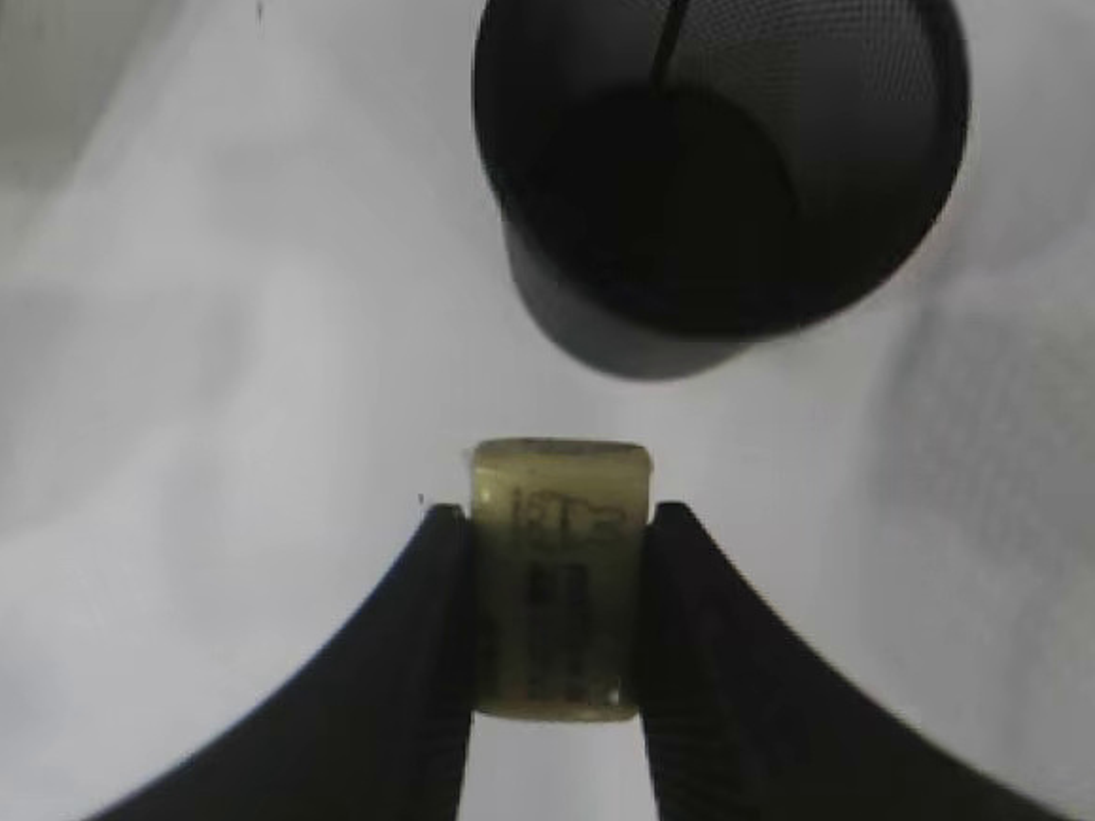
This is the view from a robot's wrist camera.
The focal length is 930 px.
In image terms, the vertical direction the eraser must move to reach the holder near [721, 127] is up.
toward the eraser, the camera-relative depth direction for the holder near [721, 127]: closer
